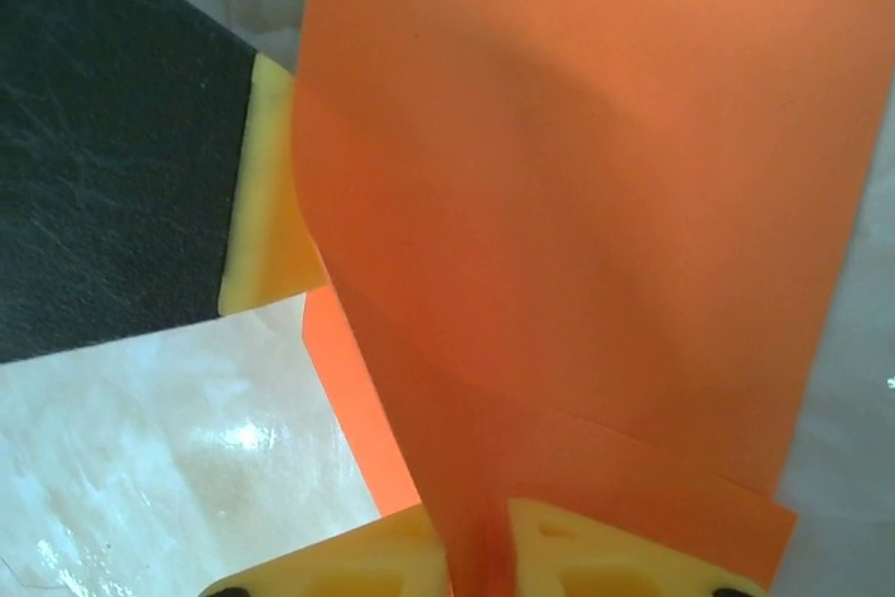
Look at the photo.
jaw tip to the orange paper located at (x=580, y=155) distance (m): 0.06
